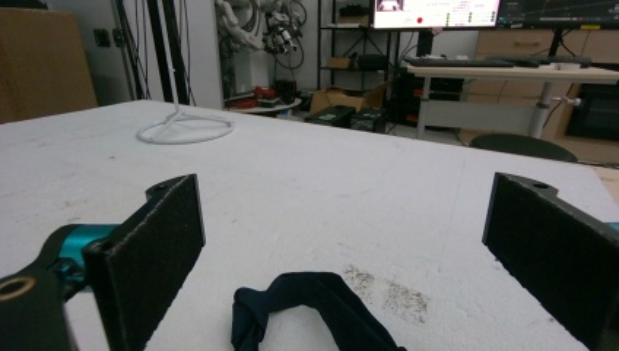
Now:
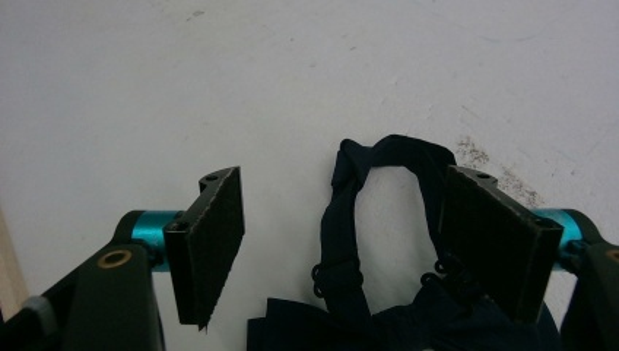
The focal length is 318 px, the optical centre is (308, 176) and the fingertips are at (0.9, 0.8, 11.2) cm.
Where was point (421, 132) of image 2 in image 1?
[310, 271]
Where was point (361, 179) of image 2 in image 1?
[261, 323]
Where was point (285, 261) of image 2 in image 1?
out of view
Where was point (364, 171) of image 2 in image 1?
[263, 315]
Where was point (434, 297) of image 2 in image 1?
out of view
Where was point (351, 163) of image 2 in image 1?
[248, 310]
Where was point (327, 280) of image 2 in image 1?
out of view
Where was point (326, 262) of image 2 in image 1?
out of view
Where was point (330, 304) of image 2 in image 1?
out of view
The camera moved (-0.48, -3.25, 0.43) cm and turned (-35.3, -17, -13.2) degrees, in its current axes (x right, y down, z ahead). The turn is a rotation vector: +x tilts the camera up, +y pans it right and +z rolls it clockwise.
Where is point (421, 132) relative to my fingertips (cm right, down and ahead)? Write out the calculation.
In image 1: (310, 271)
Lens distortion: small
With the camera's turn undone = (310, 271) rotated by (35.3, 17, 13.2) degrees = (411, 78)
Shift in y = 78 − 132 = -54 px
Pixels from centre = 78 − 176 = -98 px
Depth = (focal length × move down − pixels from centre × move ahead) / shift = (318 × (-3.25) − (-98) × 0.43) / (-54) = (-1033.5 − (-42.14)) / (-54) = -991.36 / (-54) = 18.4 cm
Right of the camera = (x − centre x) × depth / focal length = (421 − 308) × 18.4 / 318 = 6.5 cm
Down from the camera = (y − centre y) × depth / focal length = (132 − 176) × 18.4 / 318 = -2.5 cm
From the fingertips = (right, down, depth) − fingertips = (6.5, -2.5, 18.4) − (0.9, 0.8, 11.2) = (5.6, -3.3, 7.2) cm
Between the fingers? no
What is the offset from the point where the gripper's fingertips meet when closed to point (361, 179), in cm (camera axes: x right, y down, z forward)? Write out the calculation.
In image 1: (261, 323)
Lens distortion: small
With the camera's turn undone = (261, 323) rotated by (35.3, 17, 13.2) degrees = (351, 115)
Shift in y = 115 − 179 = -64 px
Pixels from centre = 115 − 176 = -61 px
Depth = (focal length × move down − pixels from centre × move ahead) / shift = (318 × (-3.25) − (-61) × 0.43) / (-64) = (-1033.5 − (-26.23)) / (-64) = -1007.27 / (-64) = 15.7 cm
Right of the camera = (x − centre x) × depth / focal length = (361 − 308) × 15.7 / 318 = 2.6 cm
Down from the camera = (y − centre y) × depth / focal length = (179 − 176) × 15.7 / 318 = 0.1 cm
From the fingertips = (right, down, depth) − fingertips = (2.6, 0.1, 15.7) − (0.9, 0.8, 11.2) = (1.7, -0.7, 4.5) cm
Between the fingers? no
